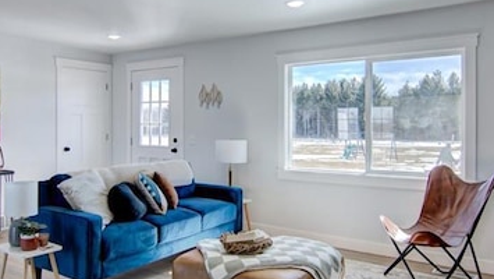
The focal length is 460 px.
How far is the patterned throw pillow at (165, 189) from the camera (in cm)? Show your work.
Endpoints: (157, 171), (176, 208)
Physical size ≈ 39.0 cm
Size in pixels = √((176 - 157)² + (208 - 171)²) = 42 px
Distance = focal length · physical size / size in pixels = 460 · 39.0 / 42 = 427.1 cm
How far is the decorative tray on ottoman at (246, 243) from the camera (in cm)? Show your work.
Endpoints: (222, 246), (272, 240)
Physical size ≈ 34.2 cm
Size in pixels = √((272 - 222)² + (246 - 240)²) = 50 px
Distance = focal length · physical size / size in pixels = 460 · 34.2 / 50 = 314.6 cm
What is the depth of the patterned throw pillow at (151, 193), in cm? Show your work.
Endpoints: (139, 173), (165, 213)
Physical size ≈ 42.9 cm
Size in pixels = √((165 - 139)² + (213 - 173)²) = 48 px
Distance = focal length · physical size / size in pixels = 460 · 42.9 / 48 = 411.1 cm
